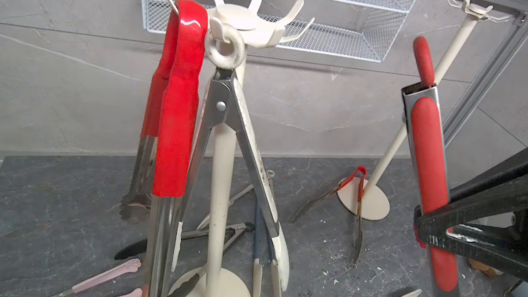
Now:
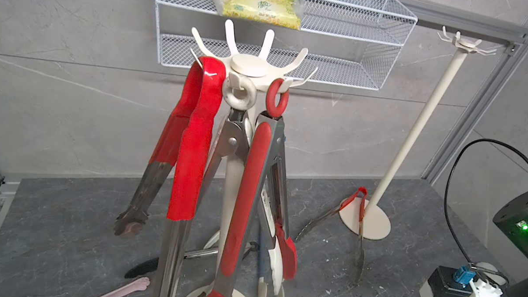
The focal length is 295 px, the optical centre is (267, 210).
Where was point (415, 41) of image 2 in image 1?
[421, 10]
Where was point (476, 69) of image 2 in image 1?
[484, 40]
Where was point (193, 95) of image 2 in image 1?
[173, 49]
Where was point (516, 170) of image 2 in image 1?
[520, 149]
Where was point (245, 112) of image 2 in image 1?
[233, 71]
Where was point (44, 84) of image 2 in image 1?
[22, 54]
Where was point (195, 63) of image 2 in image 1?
[173, 11]
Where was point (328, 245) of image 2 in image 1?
[326, 226]
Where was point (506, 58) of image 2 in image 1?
[515, 30]
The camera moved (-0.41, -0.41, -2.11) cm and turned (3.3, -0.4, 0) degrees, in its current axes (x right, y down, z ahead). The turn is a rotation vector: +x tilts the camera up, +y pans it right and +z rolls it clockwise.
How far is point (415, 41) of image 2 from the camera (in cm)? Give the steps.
Match in image 1: (421, 10)
Lens distortion: small, but non-square pixels can throw off triangulation
Depth ≈ 67.5 cm
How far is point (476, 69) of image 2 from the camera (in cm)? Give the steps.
Match in image 1: (484, 40)
Lens distortion: small, but non-square pixels can throw off triangulation
Depth ≈ 76.9 cm
